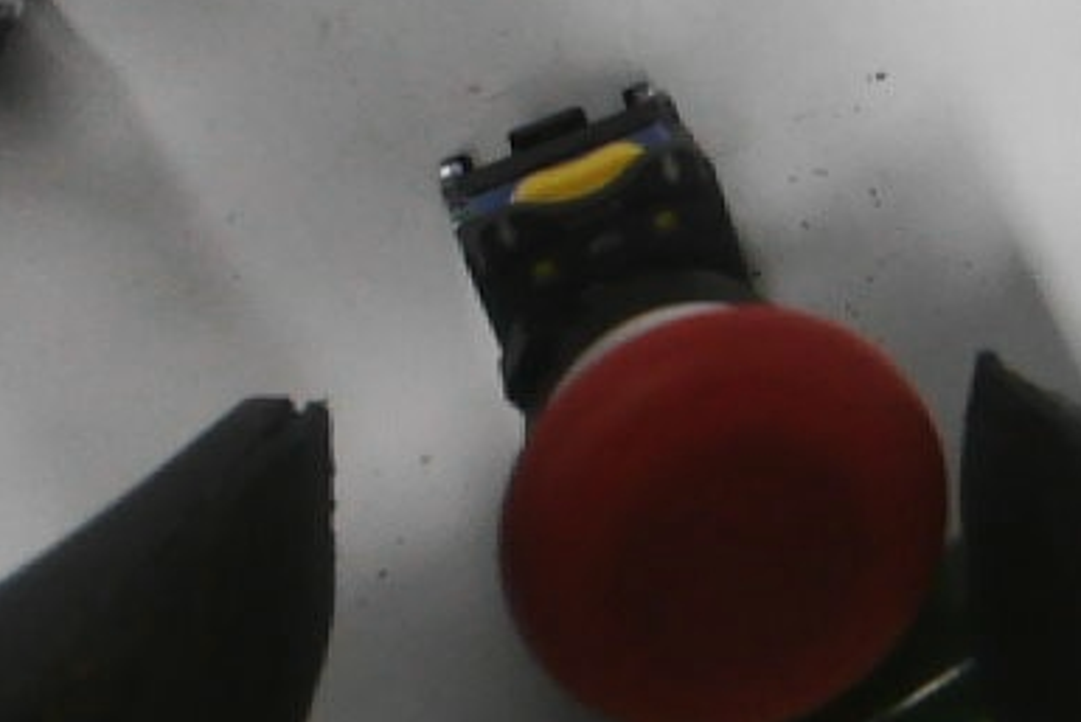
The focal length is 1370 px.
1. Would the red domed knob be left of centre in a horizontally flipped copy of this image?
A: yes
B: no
A
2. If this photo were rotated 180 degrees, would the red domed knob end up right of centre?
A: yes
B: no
B
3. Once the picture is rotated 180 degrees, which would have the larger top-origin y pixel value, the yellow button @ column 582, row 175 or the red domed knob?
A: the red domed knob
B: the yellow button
B
